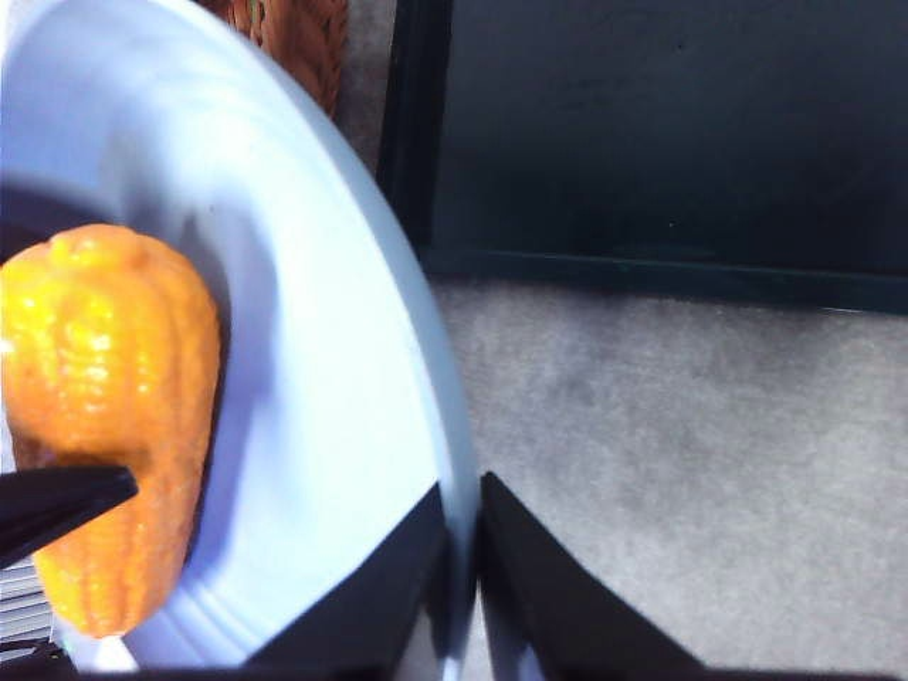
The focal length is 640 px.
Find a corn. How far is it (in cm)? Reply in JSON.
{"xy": [115, 427], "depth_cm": 14.2}
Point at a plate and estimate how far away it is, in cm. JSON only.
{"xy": [356, 356], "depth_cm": 13.2}
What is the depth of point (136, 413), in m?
0.143
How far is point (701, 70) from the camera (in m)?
0.207
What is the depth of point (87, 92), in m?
0.155
